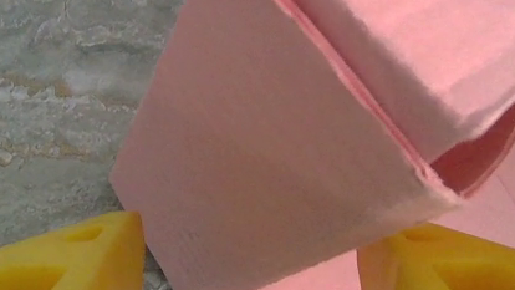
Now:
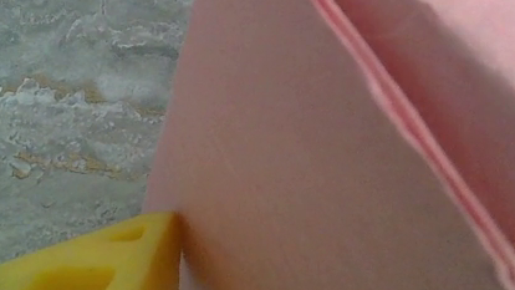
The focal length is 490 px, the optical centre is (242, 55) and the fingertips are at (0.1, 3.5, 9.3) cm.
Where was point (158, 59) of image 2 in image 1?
[118, 54]
